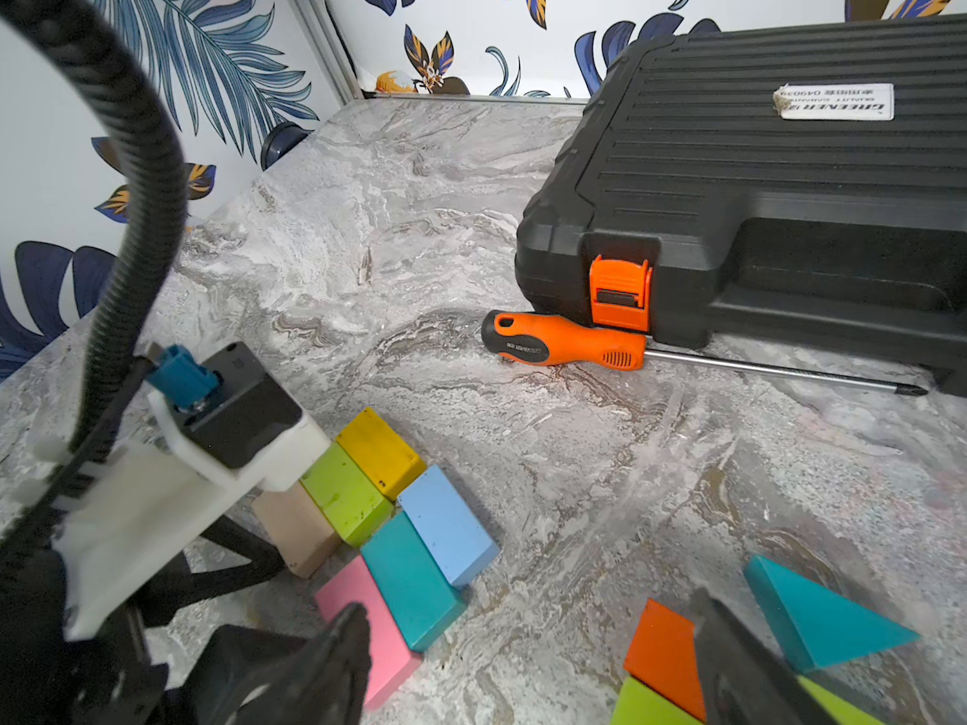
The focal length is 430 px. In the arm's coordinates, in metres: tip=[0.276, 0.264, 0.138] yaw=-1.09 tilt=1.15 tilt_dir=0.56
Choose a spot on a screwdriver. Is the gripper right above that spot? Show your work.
Screwdriver: pixel (543, 340)
Spot straight below the gripper: (588, 692)
Error right in the image ≈ -0.014 m
Error up in the image ≈ 0.172 m
Image right, in the arm's axes = (cos(yaw), sin(yaw)) = (cos(-1.09), sin(-1.09)) = (0.462, -0.887)
Image up, in the arm's axes = (-sin(yaw), cos(yaw)) = (0.887, 0.462)
Move = error right × image right + error up × image up = -0.014 × (0.462, -0.887) + 0.172 × (0.887, 0.462) = (0.146, 0.092) m
Target = tip + move = (0.276, 0.264) + (0.146, 0.092) = (0.422, 0.356) m
Length of the move = √(0.146² + 0.092²) = 0.173 m
Lined up (within 0.02 m)? 0.173 ≥ 0.02, so no
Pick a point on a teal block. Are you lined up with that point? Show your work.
Teal block: pixel (422, 599)
Spot straight below the gripper: (588, 692)
Error right in the image ≈ -0.079 m
Error up in the image ≈ 0.036 m
Image right, in the arm's axes = (cos(yaw), sin(yaw)) = (cos(-1.09), sin(-1.09)) = (0.462, -0.887)
Image up, in the arm's axes = (-sin(yaw), cos(yaw)) = (0.887, 0.462)
Move = error right × image right + error up × image up = -0.079 × (0.462, -0.887) + 0.036 × (0.887, 0.462) = (-0.005, 0.087) m
Target = tip + move = (0.276, 0.264) + (-0.005, 0.087) = (0.271, 0.351) m
Length of the move = √((-0.005)² + 0.087²) = 0.087 m
Lined up (within 0.02 m)? 0.087 ≥ 0.02, so no
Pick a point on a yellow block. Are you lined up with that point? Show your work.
Yellow block: pixel (383, 456)
Spot straight below the gripper: (588, 692)
Error right in the image ≈ -0.118 m
Error up in the image ≈ 0.115 m
Image right, in the arm's axes = (cos(yaw), sin(yaw)) = (cos(-1.09), sin(-1.09)) = (0.462, -0.887)
Image up, in the arm's axes = (-sin(yaw), cos(yaw)) = (0.887, 0.462)
Move = error right × image right + error up × image up = -0.118 × (0.462, -0.887) + 0.115 × (0.887, 0.462) = (0.047, 0.158) m
Target = tip + move = (0.276, 0.264) + (0.047, 0.158) = (0.323, 0.422) m
Length of the move = √(0.047² + 0.158²) = 0.165 m
Lined up (within 0.02 m)? 0.165 ≥ 0.02, so no
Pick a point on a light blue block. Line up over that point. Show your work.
Light blue block: pixel (457, 539)
Spot straight below the gripper: (588, 692)
Error right in the image ≈ -0.064 m
Error up in the image ≈ 0.063 m
Image right, in the arm's axes = (cos(yaw), sin(yaw)) = (cos(-1.09), sin(-1.09)) = (0.462, -0.887)
Image up, in the arm's axes = (-sin(yaw), cos(yaw)) = (0.887, 0.462)
Move = error right × image right + error up × image up = -0.064 × (0.462, -0.887) + 0.063 × (0.887, 0.462) = (0.026, 0.086) m
Target = tip + move = (0.276, 0.264) + (0.026, 0.086) = (0.302, 0.350) m
Length of the move = √(0.026² + 0.086²) = 0.090 m
Lined up before moving (within 0.02 m)? 0.090 ≥ 0.02, so no
